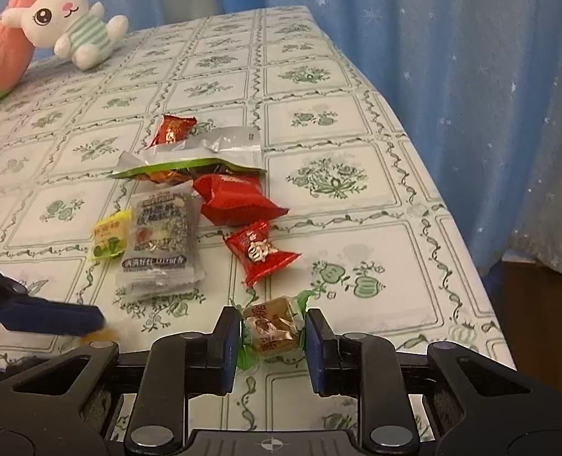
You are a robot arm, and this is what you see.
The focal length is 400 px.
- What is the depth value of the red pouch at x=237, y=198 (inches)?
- 9.0in
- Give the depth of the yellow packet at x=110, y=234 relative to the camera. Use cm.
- 24.2cm
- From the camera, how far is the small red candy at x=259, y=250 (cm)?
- 20.8cm
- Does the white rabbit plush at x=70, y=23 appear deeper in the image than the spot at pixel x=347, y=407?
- yes
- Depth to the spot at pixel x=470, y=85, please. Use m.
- 0.729m
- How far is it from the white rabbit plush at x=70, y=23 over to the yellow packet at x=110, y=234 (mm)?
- 456mm
